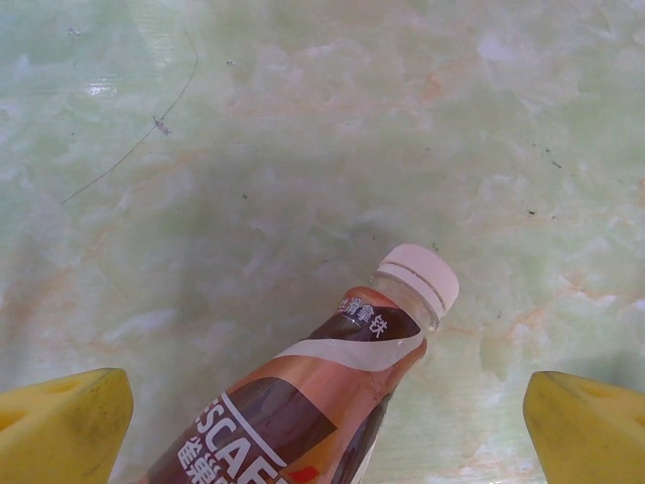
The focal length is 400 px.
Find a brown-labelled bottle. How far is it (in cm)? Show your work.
Position in the image: (334, 383)
Opposite edges: (278, 355), (367, 461)
Span in the image = sqrt((367 - 278)^2 + (461 - 355)^2) = 138 px
Actual span: about 4.4 cm
Depth = focal length * actual span / span in the image = 400 * 4.4 / 138 = 12.8 cm
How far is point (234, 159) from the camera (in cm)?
18.1
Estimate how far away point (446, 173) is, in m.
0.191
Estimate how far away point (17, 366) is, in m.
0.156
